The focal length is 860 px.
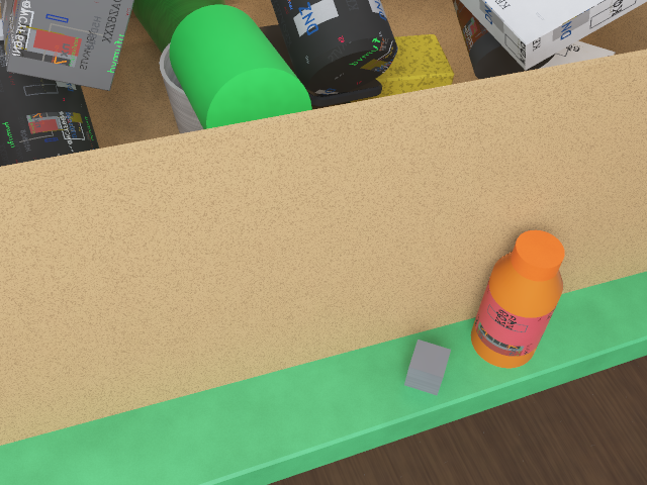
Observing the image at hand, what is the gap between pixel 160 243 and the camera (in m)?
0.43

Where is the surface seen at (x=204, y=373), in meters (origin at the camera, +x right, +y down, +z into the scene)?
(-0.074, 0.082, 0.540)

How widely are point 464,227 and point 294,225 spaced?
0.12 metres

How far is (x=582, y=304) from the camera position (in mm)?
621

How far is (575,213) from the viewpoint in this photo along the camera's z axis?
1.799 feet

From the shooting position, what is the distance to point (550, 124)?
47.0cm

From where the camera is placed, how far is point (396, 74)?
28.17 inches

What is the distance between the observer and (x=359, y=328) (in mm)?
564

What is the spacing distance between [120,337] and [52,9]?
18.7 cm

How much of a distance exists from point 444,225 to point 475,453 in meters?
0.82

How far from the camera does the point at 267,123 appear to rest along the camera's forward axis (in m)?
0.40

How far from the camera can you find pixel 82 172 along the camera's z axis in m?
0.38

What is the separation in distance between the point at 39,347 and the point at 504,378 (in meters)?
0.30

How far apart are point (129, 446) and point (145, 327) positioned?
9.0 cm

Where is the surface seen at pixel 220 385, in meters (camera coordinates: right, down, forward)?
(-0.066, 0.092, 0.558)

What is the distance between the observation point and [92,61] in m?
0.51

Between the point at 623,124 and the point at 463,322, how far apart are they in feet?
0.60

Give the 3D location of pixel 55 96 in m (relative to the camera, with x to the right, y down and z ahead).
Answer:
(-0.172, -0.094, 0.559)
